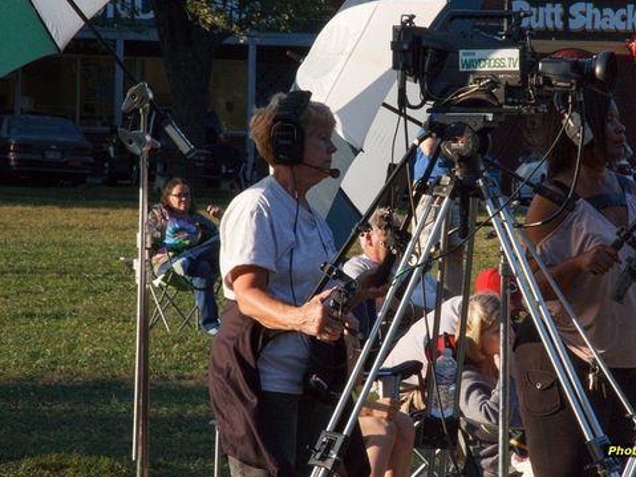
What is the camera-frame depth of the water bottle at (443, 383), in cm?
1028.5
